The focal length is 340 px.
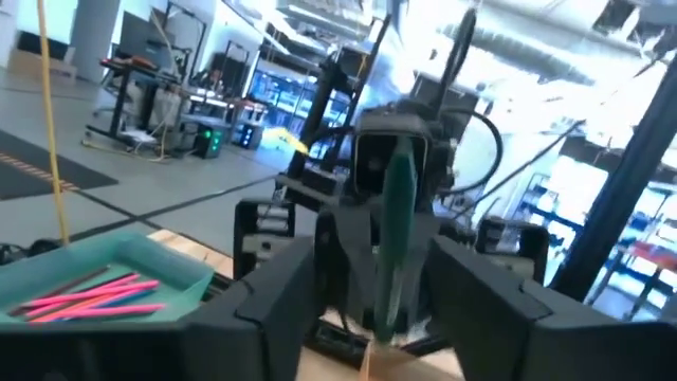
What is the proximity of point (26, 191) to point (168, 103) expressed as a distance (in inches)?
91.58

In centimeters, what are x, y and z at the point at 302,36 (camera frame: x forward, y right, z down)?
(546.9, -63.3, -251.9)

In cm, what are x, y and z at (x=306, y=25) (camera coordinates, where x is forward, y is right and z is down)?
(537.3, -55.5, -264.4)

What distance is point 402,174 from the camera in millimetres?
99

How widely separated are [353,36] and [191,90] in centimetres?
254.0

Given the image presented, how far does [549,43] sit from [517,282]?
438.5 centimetres

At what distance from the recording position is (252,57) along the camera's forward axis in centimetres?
542.4

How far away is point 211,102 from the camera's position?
515.9 centimetres

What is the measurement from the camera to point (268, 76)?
5551 millimetres

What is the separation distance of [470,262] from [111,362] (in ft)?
0.24

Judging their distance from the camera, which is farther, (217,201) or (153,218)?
(217,201)

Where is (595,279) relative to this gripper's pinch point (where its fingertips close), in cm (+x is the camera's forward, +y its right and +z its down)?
(39.0, 36.4, 10.8)

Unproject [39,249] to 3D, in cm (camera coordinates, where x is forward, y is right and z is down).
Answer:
(52.4, -46.7, 8.6)

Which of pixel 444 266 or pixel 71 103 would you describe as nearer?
pixel 444 266

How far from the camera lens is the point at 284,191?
44.88 inches

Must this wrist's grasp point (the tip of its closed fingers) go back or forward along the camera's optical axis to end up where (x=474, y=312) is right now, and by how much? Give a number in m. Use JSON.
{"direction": "back", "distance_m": 0.031}

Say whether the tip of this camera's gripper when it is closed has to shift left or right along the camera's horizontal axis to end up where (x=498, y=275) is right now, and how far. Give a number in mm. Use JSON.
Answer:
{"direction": "right", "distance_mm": 25}

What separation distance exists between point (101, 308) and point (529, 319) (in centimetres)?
58.6

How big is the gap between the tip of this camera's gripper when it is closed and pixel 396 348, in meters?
0.53

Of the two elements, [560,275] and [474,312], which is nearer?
[474,312]

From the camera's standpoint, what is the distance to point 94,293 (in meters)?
0.50

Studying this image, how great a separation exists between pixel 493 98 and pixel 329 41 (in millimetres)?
2678

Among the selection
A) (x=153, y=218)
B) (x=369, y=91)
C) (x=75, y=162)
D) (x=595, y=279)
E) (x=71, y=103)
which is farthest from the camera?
(x=71, y=103)

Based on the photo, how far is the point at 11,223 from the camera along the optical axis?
204.5 centimetres

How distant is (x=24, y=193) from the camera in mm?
2410

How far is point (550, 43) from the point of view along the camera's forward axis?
3549mm

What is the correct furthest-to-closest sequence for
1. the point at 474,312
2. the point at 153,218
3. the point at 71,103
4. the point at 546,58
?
the point at 71,103 → the point at 546,58 → the point at 153,218 → the point at 474,312
